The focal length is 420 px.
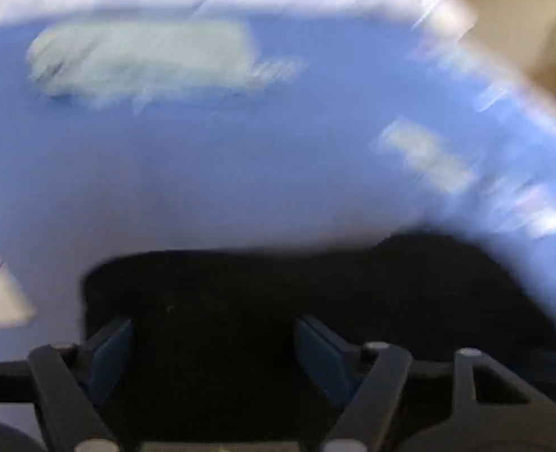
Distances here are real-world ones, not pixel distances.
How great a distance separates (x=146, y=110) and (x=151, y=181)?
13.3 cm

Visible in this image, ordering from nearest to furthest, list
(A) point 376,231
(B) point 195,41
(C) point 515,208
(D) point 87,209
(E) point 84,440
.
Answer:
1. (E) point 84,440
2. (D) point 87,209
3. (A) point 376,231
4. (C) point 515,208
5. (B) point 195,41

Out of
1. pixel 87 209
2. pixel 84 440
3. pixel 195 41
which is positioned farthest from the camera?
pixel 195 41

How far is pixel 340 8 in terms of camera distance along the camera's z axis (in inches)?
33.91

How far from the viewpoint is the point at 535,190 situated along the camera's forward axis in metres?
0.50

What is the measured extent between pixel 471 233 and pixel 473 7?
2089 mm

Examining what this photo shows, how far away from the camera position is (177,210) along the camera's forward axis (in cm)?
34.0

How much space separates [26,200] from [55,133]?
4.33 inches

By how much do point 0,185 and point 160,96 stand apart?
8.68 inches

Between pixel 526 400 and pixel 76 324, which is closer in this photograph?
pixel 526 400

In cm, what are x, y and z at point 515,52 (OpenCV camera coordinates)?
(118.8, -83.2, 169.7)

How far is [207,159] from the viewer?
0.40m

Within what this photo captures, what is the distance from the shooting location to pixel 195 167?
38.7 centimetres

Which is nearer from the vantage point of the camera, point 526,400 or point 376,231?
point 526,400

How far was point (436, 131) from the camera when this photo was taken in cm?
55.5

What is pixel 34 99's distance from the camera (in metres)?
0.43

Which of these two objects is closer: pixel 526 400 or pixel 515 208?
pixel 526 400

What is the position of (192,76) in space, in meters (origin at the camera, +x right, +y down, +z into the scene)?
(-0.098, -0.177, 0.468)

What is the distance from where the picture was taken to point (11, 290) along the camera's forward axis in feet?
0.81

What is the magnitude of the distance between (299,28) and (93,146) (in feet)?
1.80

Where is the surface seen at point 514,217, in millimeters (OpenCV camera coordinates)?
(278, -10, 437)

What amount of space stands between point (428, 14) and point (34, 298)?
1.09 meters

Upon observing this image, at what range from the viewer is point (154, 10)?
28.09 inches
